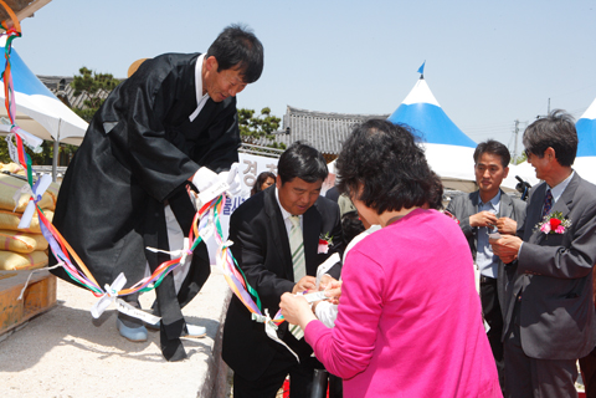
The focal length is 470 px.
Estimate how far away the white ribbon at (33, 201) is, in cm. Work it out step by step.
Opposite edges: (47, 174), (19, 229)
Actual size ≈ 29.7 cm
Apparent size = sqrt((47 - 19)^2 + (229 - 174)^2) = 62 px
Depth = focal length * actual size / apparent size = 470 * 29.7 / 62 = 225.1 cm
